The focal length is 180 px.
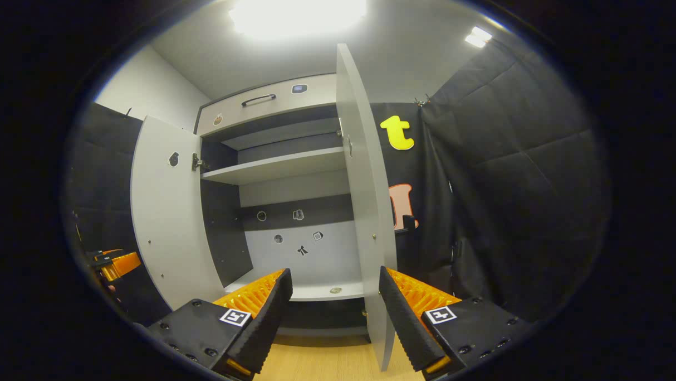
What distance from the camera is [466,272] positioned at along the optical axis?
0.67 m

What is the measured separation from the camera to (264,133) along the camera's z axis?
52.1 centimetres

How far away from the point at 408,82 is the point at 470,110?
0.68 meters

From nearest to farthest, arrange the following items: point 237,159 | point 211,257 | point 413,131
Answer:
point 211,257, point 237,159, point 413,131

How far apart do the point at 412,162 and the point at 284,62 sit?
1124 mm

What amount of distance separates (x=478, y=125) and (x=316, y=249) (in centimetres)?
92.8

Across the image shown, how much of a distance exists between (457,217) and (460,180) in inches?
8.80

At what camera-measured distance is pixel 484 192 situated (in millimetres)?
616

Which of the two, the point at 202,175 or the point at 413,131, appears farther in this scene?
the point at 413,131

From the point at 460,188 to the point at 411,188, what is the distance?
0.28m

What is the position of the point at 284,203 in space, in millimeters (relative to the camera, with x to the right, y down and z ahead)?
(-190, 54, 624)

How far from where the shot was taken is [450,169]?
0.82 m

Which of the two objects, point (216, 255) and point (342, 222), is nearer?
point (216, 255)

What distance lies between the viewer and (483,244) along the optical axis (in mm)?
611

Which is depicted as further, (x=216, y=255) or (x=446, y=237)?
(x=446, y=237)

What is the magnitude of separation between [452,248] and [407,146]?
711 millimetres

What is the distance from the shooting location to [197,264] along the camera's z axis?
326 mm

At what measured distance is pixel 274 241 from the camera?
0.61 m

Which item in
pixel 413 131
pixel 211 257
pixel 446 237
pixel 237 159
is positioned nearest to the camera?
pixel 211 257

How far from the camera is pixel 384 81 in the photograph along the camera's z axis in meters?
1.07

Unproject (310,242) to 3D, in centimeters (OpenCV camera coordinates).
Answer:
(-9.6, 20.9, 61.3)

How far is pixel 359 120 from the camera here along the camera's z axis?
0.633 feet

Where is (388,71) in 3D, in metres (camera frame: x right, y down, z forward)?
(0.383, -1.012, 1.032)
